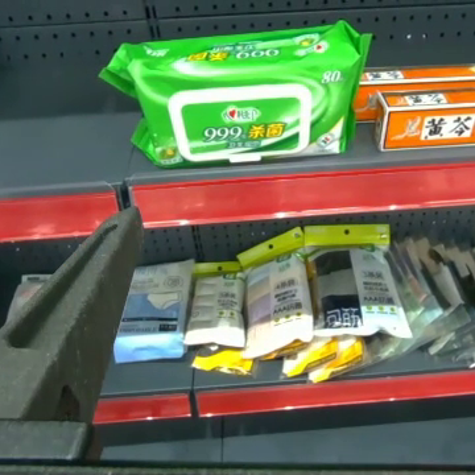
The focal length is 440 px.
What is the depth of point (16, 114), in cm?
50.4
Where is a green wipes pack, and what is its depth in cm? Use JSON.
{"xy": [243, 94], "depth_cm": 34.1}
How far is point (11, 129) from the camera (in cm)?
47.8
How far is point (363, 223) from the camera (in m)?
0.829
